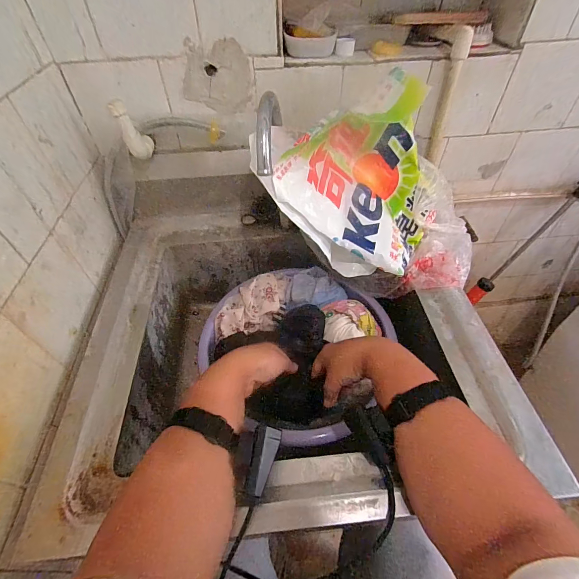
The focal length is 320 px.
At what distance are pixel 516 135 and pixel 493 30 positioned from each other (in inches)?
7.53

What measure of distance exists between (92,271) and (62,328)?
128 millimetres

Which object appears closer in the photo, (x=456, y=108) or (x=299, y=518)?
(x=299, y=518)

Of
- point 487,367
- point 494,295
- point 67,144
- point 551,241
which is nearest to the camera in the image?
point 487,367

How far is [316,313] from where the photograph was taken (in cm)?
58.6

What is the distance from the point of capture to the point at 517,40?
525 mm

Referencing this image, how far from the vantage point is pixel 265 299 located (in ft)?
1.940

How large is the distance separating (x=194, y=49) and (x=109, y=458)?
0.599 meters

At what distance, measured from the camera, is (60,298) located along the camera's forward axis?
473 mm

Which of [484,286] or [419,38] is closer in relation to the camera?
[419,38]

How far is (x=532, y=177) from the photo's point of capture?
71.1 cm

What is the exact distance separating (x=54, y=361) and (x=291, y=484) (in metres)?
0.356

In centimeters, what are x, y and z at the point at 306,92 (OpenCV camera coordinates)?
(3.0, -34.5, 56.8)

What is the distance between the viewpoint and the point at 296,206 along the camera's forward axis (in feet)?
1.674

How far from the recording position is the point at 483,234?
0.825 m

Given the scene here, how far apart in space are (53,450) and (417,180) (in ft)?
2.123

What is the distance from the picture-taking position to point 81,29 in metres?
0.485

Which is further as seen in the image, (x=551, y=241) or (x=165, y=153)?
(x=551, y=241)

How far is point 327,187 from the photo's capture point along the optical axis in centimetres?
53.6

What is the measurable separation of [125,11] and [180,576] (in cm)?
70.7

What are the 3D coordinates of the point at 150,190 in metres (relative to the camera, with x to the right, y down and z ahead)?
(-0.274, -0.197, 0.639)

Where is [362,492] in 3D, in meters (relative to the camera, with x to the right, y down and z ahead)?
(0.080, 0.223, 0.354)

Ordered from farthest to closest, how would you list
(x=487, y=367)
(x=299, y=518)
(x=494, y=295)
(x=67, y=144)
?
(x=494, y=295) → (x=67, y=144) → (x=487, y=367) → (x=299, y=518)
